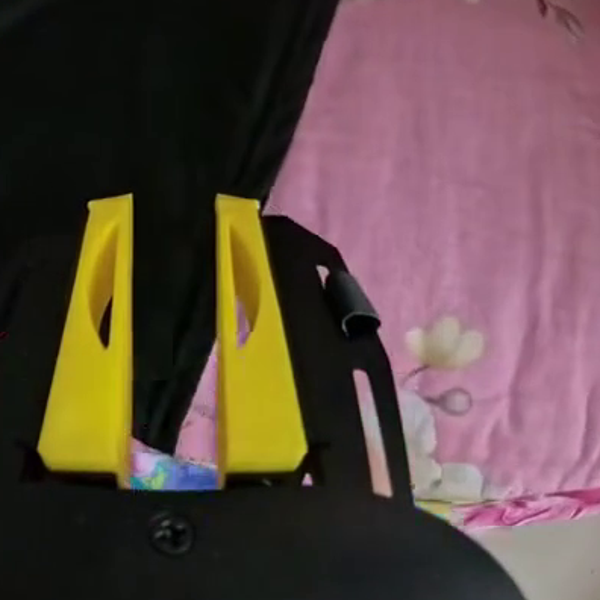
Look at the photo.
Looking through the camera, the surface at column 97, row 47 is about 25.1 cm away.
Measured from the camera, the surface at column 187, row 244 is 25.8 cm away.
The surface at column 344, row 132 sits 26.3 cm from the camera.
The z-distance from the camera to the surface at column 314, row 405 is 7.5 cm.
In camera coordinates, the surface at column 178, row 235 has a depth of 25.8 cm.
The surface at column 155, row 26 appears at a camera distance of 25.3 cm.
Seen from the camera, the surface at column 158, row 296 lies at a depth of 25.6 cm.
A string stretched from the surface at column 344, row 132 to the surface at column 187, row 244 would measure 12.4 cm.
